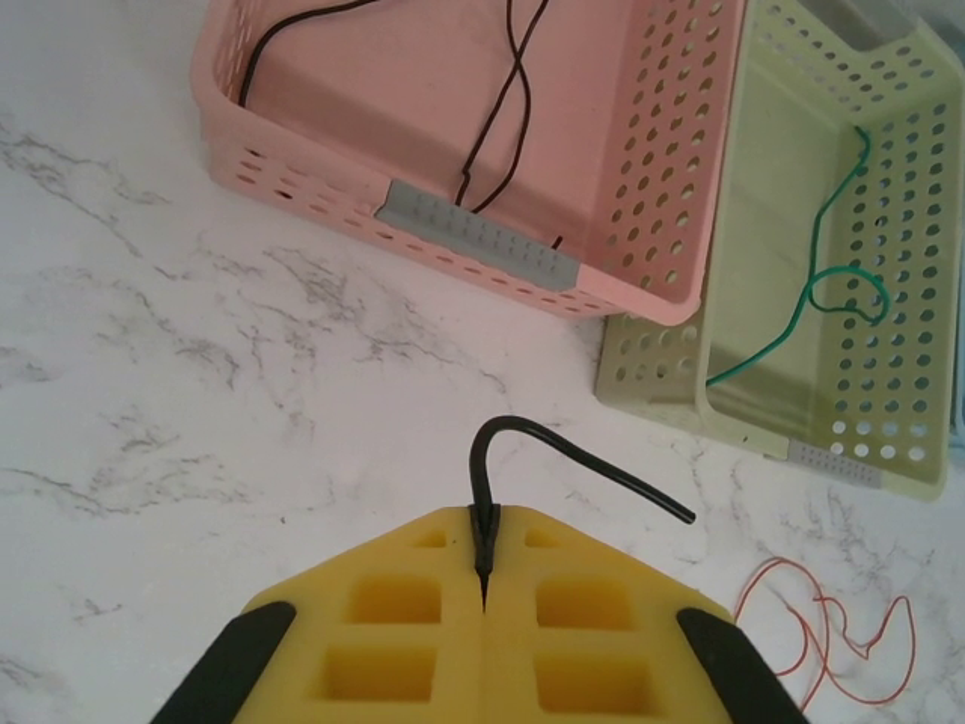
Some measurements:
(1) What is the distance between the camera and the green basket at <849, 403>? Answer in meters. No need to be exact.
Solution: around 0.40 meters
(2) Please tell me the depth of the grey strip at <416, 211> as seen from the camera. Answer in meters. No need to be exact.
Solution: around 0.20 meters
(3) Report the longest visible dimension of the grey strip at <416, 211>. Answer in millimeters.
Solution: around 77 millimeters
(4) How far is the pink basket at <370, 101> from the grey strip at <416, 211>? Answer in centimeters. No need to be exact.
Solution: around 11 centimeters
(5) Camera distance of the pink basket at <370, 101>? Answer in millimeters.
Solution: around 278 millimeters
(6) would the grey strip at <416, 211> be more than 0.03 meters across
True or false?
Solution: false
